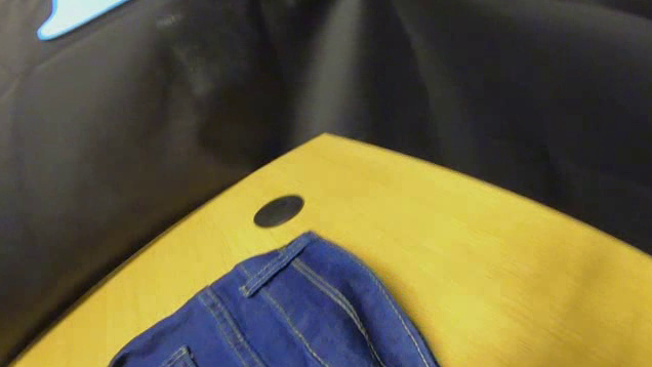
<question>Can you estimate how far point x=342, y=93 is from the waist at x=311, y=326? (Unit: mm) Answer in a sentence.</question>
<answer>That's roughly 452 millimeters.</answer>
<question>What depth does the camera see the waist at x=311, y=326 at? (Unit: mm) Answer in a sentence.</question>
<answer>It's roughly 160 millimeters from the lens.</answer>
<question>What is the distance between the camera and point x=342, y=93? (Unit: mm) Tell me briefly.</question>
<answer>About 529 millimeters from the camera.</answer>
<question>Point x=491, y=123 — depth? (Unit: mm) Tell me briefly.</question>
<answer>530 millimeters from the camera.</answer>
<question>Who is nearer to the camera, point x=384, y=175 or point x=476, y=81? Tell me briefly.</question>
<answer>Point x=384, y=175, it seems.</answer>
